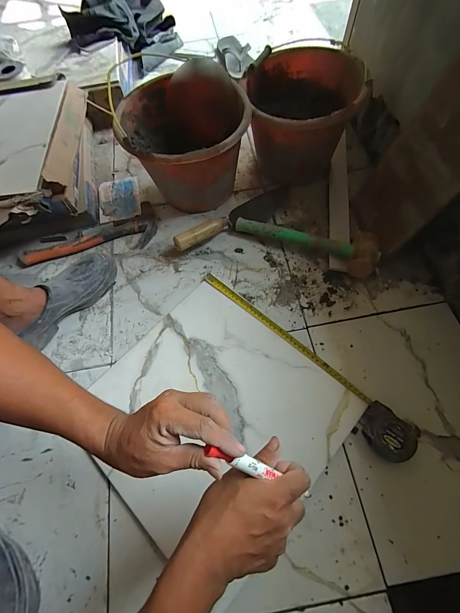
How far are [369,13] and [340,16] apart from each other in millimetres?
949

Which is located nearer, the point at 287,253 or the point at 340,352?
the point at 340,352

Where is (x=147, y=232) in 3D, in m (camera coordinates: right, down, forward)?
(-0.198, -0.176, 0.652)

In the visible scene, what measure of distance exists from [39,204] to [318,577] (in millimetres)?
829

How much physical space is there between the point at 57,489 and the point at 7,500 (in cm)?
8.4

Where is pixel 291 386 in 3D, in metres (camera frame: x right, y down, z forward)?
(0.114, 0.147, 0.504)

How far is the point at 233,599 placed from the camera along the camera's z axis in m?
0.395

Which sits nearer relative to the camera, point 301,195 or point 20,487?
point 20,487

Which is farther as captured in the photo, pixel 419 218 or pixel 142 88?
pixel 142 88

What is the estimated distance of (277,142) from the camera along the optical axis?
58.6 cm

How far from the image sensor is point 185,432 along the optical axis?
24.4 cm

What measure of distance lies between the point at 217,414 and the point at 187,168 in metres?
0.455

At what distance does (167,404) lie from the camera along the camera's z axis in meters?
0.254

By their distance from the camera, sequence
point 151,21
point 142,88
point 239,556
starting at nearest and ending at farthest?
point 239,556 → point 142,88 → point 151,21

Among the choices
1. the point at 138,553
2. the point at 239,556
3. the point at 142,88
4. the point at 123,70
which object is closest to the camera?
the point at 239,556

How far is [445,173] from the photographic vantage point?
44.7 cm

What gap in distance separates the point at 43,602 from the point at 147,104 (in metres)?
0.953

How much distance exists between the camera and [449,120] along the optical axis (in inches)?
16.98

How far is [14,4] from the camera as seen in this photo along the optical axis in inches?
57.17

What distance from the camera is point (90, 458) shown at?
486 mm

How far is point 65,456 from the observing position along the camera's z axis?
19.16 inches

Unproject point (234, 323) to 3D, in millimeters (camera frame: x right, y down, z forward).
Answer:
(9, 35, 556)

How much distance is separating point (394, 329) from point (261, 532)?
0.453 m
